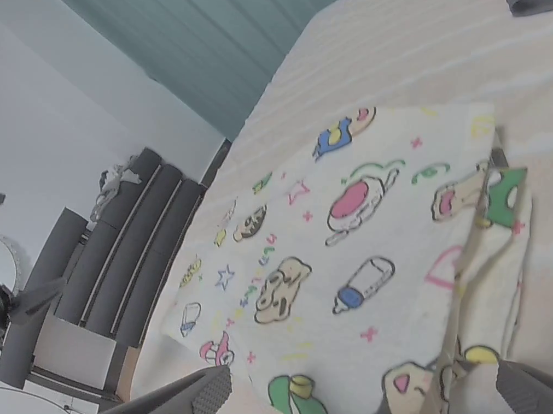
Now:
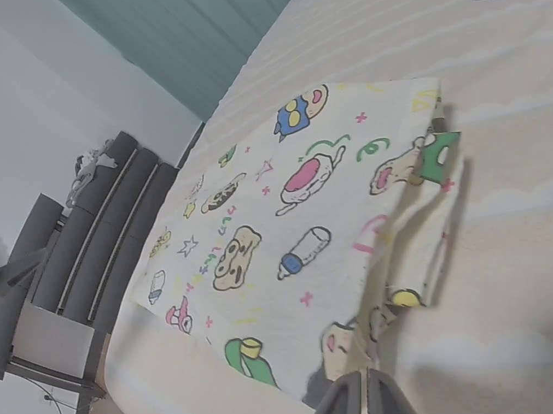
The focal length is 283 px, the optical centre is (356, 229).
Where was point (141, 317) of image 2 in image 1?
[171, 347]
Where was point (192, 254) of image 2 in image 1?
[230, 286]
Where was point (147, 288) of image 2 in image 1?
[178, 319]
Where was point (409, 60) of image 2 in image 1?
[453, 82]
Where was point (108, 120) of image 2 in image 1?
[129, 134]
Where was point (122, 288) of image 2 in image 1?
[147, 304]
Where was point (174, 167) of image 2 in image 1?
[198, 184]
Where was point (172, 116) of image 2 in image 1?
[195, 132]
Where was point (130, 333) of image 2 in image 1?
[159, 363]
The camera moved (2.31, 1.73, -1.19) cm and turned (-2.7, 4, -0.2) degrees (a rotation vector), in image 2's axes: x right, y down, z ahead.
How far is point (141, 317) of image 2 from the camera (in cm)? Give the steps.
In image 1: (171, 347)
Lens distortion: too large to triangulate
Depth by eye ≈ 29.0 cm
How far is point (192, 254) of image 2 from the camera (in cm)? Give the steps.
In image 1: (230, 286)
Lens distortion: too large to triangulate
Depth by eye ≈ 21.8 cm
